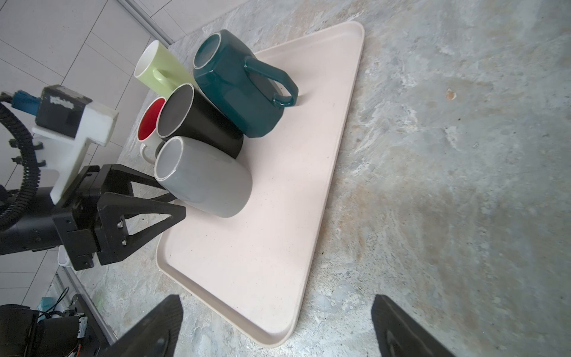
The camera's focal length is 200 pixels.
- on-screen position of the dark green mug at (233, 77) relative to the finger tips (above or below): above
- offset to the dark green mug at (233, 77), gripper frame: left by 54 millimetres / up by 92 millimetres / forward by 205 millimetres
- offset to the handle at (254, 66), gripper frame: left by 28 millimetres / up by 103 millimetres / forward by 210 millimetres
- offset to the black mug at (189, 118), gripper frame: left by 115 millimetres / up by 49 millimetres / forward by 205 millimetres
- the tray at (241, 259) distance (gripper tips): 177 millimetres
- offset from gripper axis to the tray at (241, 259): left by 48 millimetres / down by 106 millimetres
